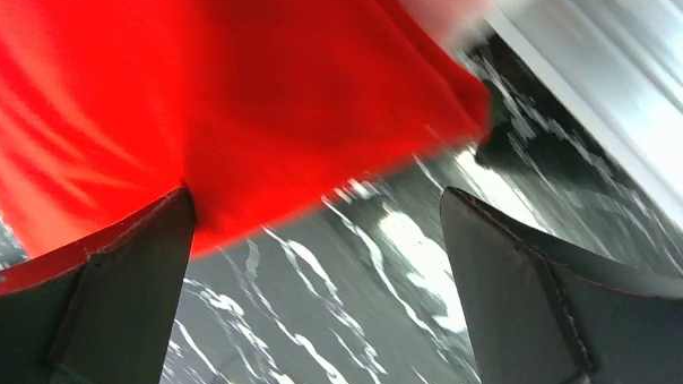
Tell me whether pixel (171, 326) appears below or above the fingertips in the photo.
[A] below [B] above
A
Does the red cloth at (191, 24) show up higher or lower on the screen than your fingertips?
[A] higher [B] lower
A
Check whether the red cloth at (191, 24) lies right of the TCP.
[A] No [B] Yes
A
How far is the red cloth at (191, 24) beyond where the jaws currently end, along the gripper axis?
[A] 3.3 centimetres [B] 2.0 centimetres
A
